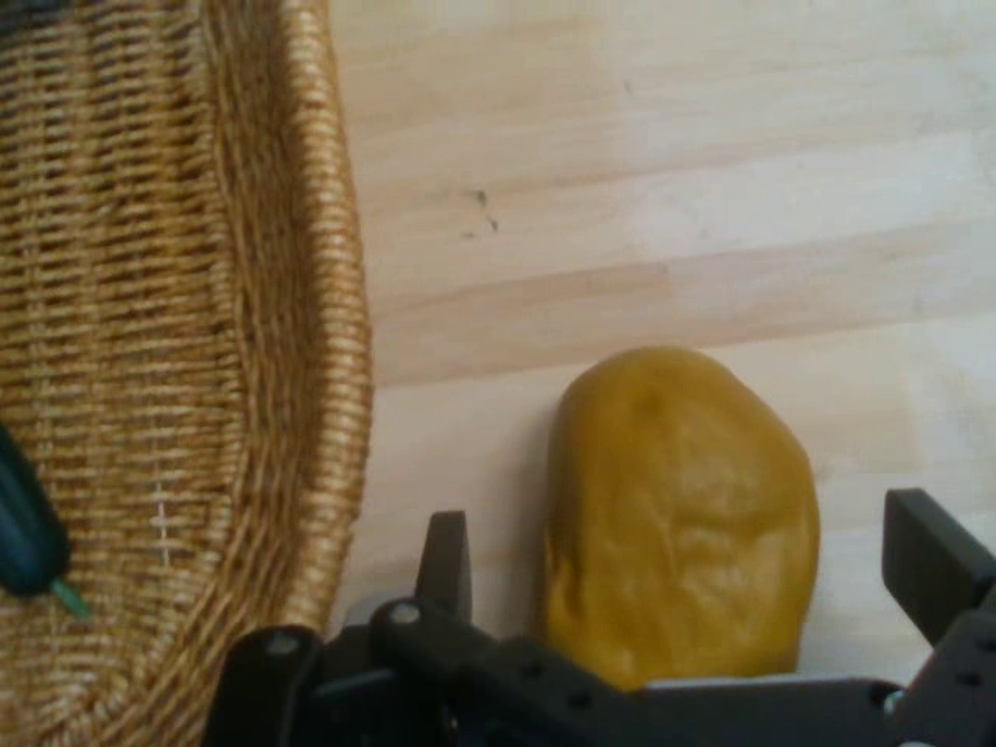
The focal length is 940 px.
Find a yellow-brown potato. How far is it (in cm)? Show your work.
Pixel: (682, 529)
Opposite edges: (550, 515), (817, 524)
Size in the image = √((817 − 550)² + (524 − 515)²) = 267 px
Physical size ≈ 5.3 cm
Distance from the camera = focal length × physical size / size in the image = 940 × 5.3 / 267 = 18.7 cm
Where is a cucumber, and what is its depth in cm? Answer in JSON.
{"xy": [33, 533], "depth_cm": 22.4}
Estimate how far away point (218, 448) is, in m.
0.237
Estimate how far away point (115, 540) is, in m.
0.235
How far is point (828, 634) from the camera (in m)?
0.225
